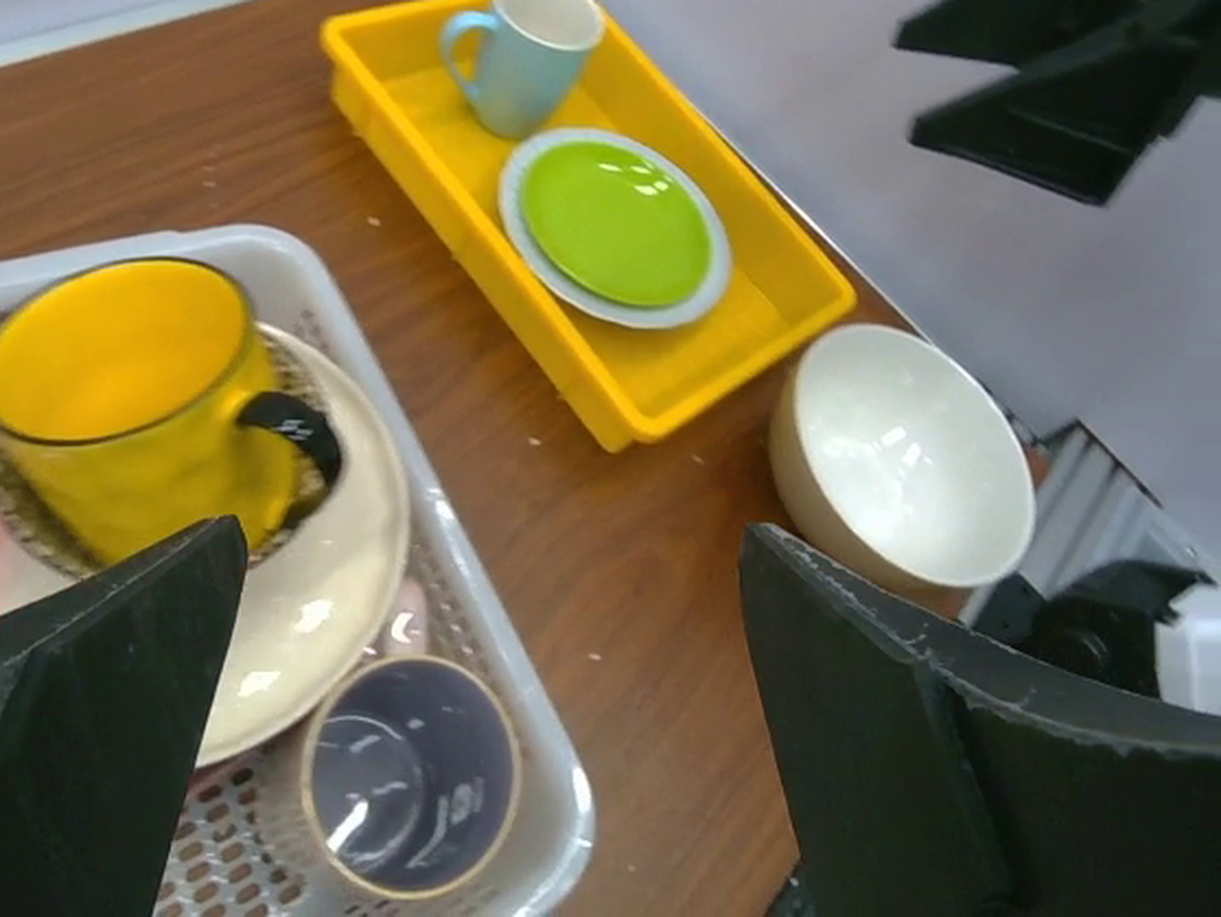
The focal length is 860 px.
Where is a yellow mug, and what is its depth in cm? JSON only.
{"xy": [130, 397], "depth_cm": 28.2}
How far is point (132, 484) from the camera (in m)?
0.263
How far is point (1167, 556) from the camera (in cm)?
70.6
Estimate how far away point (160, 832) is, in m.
0.115
